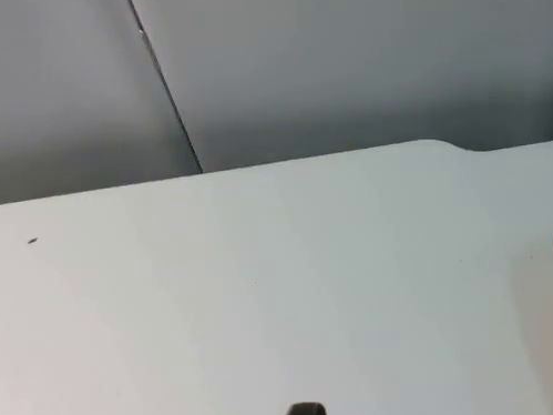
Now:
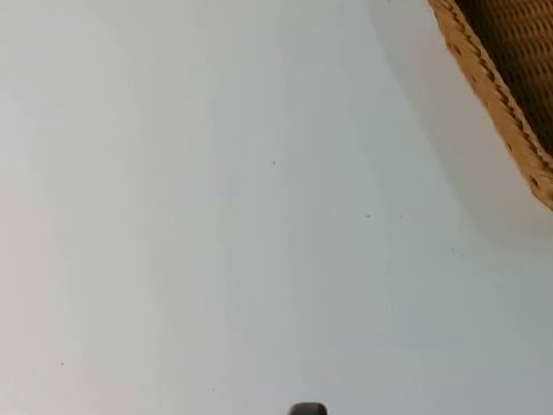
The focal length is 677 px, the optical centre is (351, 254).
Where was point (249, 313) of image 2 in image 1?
out of view
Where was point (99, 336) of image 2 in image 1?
out of view
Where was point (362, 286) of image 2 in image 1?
out of view
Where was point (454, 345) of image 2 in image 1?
out of view
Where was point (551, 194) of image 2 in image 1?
out of view
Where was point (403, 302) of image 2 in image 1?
out of view
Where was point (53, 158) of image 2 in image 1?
[189, 410]
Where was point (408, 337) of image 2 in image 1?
out of view
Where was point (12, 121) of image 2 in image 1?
[157, 357]
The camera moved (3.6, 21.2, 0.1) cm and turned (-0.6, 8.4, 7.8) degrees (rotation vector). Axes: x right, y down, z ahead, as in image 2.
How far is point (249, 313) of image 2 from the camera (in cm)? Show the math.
Match in image 1: out of view, so can't triangulate
Depth by eye ≈ 43.2 cm
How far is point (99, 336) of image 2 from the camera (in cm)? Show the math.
Match in image 1: out of view, so can't triangulate
Depth by eye ≈ 42.6 cm
